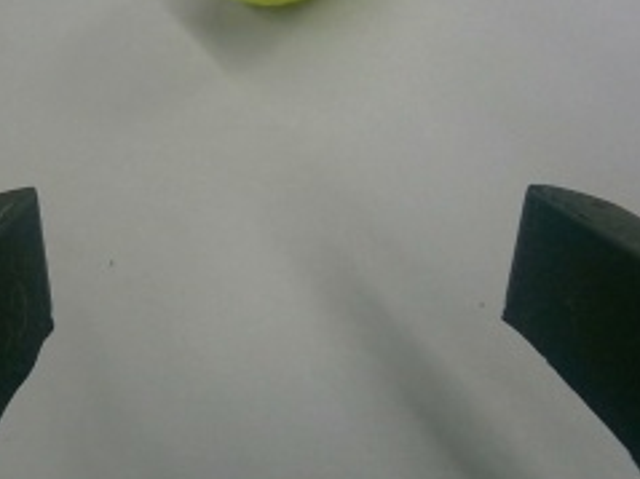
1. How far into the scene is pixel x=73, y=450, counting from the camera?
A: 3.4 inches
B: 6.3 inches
B
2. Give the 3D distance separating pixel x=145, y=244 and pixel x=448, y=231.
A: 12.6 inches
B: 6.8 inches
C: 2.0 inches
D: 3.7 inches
D
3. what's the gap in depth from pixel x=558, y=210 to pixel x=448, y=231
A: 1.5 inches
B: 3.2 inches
B
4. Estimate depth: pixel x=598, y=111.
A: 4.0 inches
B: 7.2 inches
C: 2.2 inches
B
